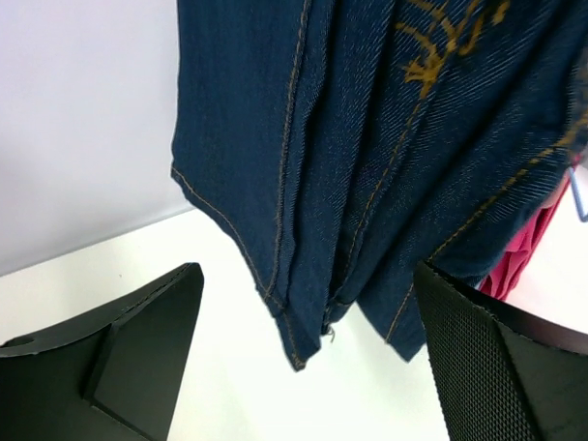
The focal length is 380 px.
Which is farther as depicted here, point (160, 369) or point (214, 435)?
point (214, 435)

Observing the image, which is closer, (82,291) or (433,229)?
(433,229)

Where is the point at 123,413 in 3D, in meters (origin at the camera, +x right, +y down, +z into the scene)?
(-0.040, 0.046, 0.089)

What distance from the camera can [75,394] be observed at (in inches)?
2.82

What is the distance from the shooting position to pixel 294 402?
1.431 ft

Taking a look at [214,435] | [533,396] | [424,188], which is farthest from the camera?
[214,435]

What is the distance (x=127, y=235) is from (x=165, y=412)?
564mm

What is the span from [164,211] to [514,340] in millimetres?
639

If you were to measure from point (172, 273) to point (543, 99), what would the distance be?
0.128 m

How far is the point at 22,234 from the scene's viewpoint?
0.568 m

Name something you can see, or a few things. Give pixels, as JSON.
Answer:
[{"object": "navy trousers", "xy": [374, 155]}]

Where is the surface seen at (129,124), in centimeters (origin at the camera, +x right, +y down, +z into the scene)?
(-23.2, -13.6, 53.5)

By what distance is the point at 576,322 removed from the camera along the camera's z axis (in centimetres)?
48.9

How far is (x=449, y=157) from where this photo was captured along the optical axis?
0.411ft

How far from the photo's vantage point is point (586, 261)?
554mm

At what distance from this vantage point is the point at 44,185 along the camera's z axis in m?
0.536

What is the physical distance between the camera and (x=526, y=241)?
370 millimetres

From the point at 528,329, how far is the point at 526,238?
1.123ft
